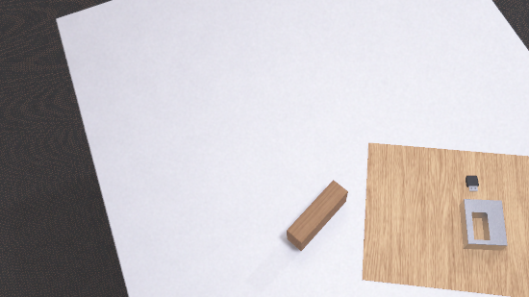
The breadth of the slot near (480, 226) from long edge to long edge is 0.025 m.
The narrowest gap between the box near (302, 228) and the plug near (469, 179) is 0.209 m.
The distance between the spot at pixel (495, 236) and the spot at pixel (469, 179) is 0.112 m.
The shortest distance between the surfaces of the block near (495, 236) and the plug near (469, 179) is 0.024 m.
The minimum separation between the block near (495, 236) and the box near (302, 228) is 0.192 m.
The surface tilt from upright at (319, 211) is 89 degrees.
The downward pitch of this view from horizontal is 64 degrees.
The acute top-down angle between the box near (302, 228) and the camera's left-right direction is 47 degrees.
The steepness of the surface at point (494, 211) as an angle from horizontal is 0 degrees.
